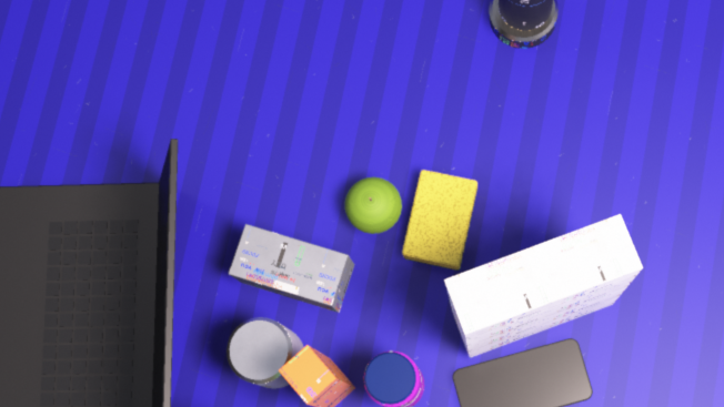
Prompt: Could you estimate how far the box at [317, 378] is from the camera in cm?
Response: Roughly 129cm.

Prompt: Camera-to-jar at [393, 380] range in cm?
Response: Roughly 133cm.

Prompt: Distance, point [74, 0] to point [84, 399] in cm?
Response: Roughly 51cm.

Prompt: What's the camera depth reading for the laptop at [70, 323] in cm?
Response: Roughly 151cm.

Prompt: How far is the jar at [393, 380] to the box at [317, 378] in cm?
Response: Roughly 9cm.

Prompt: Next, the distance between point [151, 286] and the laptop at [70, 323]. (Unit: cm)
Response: Roughly 11cm.

